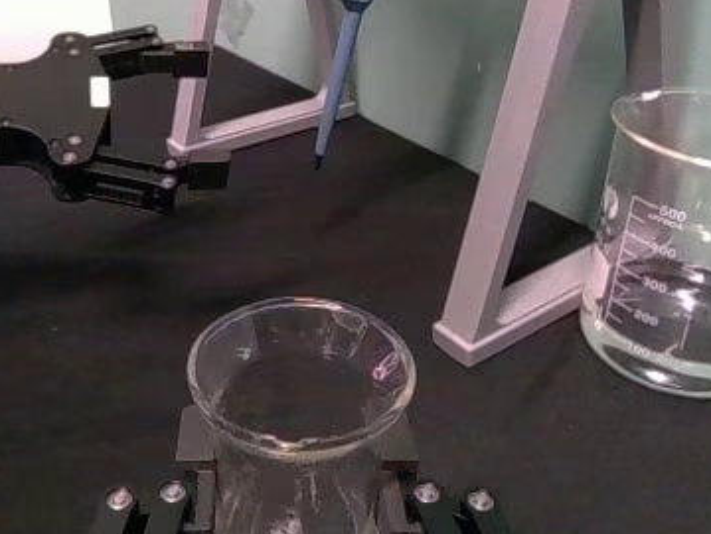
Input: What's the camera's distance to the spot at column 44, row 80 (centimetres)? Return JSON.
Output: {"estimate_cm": 32.9}
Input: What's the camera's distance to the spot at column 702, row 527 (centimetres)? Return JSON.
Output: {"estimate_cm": 31.9}
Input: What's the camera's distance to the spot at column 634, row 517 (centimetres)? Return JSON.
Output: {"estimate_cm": 32.1}
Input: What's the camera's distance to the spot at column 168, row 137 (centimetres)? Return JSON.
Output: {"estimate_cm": 60.5}
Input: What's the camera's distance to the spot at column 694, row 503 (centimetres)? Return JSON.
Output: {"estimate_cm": 32.8}
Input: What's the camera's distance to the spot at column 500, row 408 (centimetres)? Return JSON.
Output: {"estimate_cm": 36.7}
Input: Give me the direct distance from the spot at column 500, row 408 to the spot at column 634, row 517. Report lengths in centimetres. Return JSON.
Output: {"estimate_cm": 6.9}
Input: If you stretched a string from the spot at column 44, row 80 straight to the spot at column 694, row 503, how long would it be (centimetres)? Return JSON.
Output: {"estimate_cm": 31.9}
